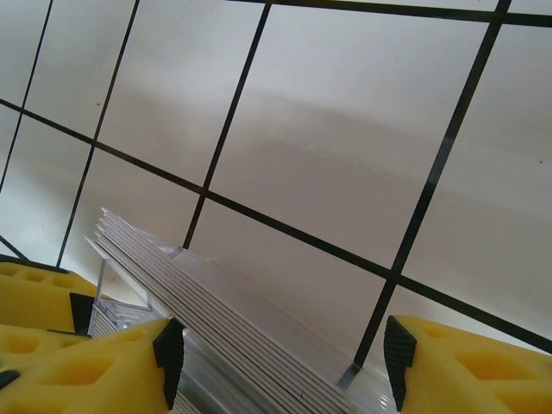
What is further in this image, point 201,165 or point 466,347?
point 201,165

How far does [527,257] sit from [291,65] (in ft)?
0.40

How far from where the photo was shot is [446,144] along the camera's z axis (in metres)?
0.12

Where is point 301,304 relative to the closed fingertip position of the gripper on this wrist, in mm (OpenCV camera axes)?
(9, 6, 53)

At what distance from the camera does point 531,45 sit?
114 millimetres

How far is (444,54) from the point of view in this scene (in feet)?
0.41

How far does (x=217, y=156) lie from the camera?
17.3 centimetres

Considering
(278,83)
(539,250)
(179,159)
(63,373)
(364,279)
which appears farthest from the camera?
(179,159)

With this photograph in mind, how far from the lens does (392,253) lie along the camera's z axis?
130 mm

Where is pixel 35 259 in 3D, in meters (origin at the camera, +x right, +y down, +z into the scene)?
(-0.173, 0.035, 0.243)

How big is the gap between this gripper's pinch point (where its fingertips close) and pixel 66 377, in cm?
5.1

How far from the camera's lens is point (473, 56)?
0.12 metres

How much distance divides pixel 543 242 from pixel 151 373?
0.12 m

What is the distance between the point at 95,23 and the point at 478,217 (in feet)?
0.85

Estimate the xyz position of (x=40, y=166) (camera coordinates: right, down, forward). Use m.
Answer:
(-0.174, -0.033, 0.249)

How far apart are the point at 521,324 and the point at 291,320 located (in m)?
0.08

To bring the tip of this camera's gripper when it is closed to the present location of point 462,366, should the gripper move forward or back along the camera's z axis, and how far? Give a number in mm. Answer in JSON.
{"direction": "back", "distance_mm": 28}

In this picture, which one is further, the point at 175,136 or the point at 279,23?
the point at 175,136

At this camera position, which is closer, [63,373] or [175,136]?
[63,373]

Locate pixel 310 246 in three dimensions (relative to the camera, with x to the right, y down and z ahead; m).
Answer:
(0.015, 0.015, 0.146)

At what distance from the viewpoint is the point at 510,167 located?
0.12 meters

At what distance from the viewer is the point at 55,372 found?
0.07 m

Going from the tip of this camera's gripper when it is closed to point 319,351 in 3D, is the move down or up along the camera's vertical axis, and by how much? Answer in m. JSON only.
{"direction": "down", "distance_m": 0.021}

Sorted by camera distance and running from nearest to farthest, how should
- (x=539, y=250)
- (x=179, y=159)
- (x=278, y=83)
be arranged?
1. (x=539, y=250)
2. (x=278, y=83)
3. (x=179, y=159)

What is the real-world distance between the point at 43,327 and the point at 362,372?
0.14m

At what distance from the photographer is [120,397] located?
60 mm

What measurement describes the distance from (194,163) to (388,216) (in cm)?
10.2
